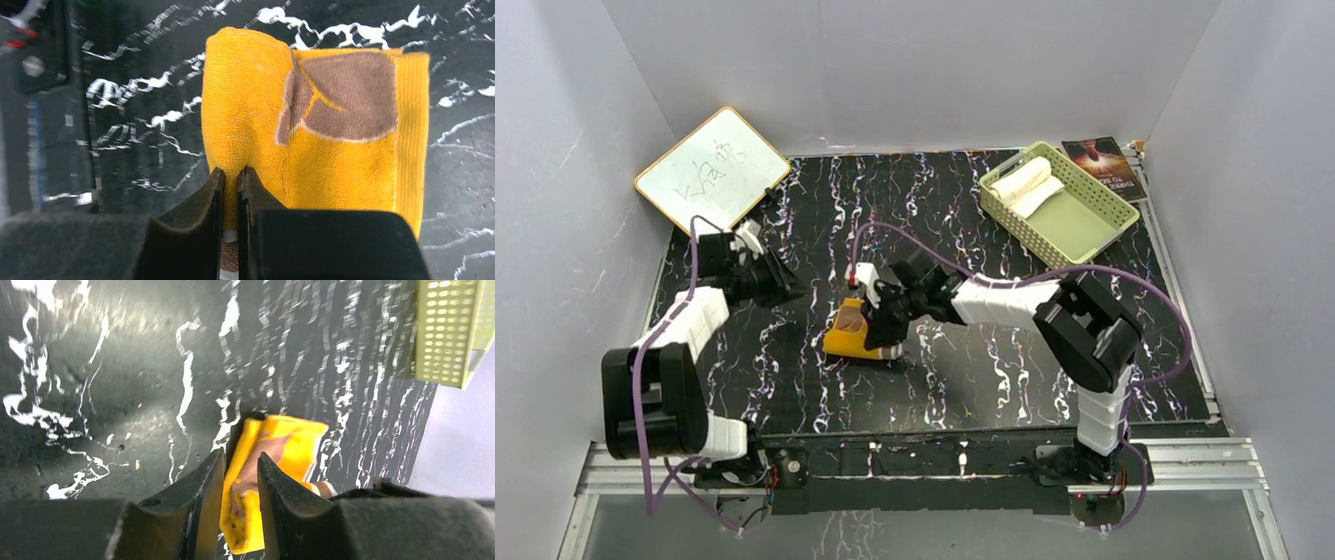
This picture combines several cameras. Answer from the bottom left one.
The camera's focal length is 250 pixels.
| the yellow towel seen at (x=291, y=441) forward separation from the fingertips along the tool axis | 0.07 meters |
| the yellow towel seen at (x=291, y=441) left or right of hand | Right |
